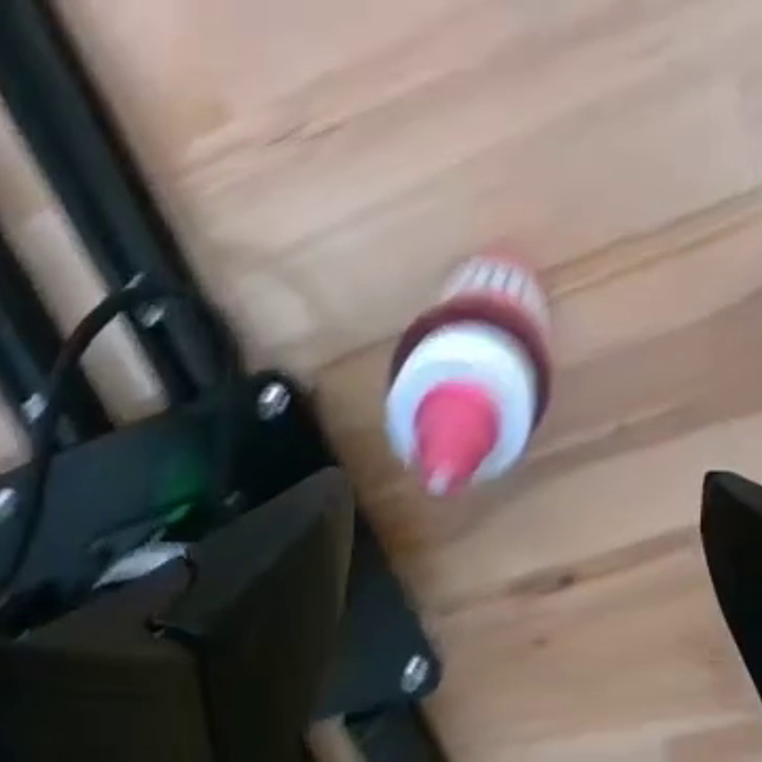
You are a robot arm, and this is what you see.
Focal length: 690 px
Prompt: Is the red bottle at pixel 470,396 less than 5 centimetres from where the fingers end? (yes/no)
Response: Yes

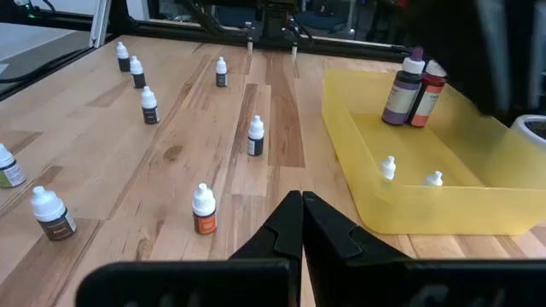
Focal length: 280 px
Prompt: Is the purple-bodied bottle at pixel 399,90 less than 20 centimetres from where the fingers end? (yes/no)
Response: No

